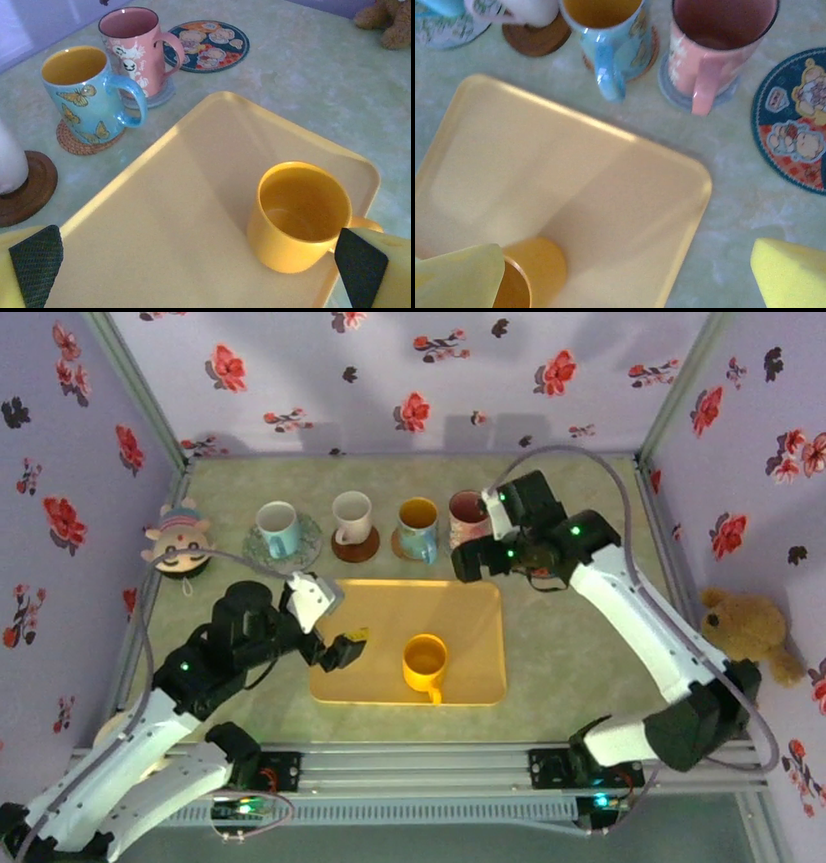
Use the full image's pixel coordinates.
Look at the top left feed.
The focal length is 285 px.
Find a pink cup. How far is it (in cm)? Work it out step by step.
Position in the image: (136, 44)
Endpoints: (108, 13), (166, 77)
Apparent span = √((166 - 108)² + (77 - 13)²) = 86 px
True span ≈ 12.6 cm
Distance from the camera = focal length × true span / apparent span = 285 × 12.6 / 86 = 41.8 cm
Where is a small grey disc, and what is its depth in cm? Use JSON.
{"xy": [163, 98], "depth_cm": 47.3}
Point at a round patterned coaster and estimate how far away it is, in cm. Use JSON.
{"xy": [207, 45], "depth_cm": 57.2}
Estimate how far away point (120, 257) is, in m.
0.316
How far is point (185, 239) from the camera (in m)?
0.327
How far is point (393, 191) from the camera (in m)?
0.357
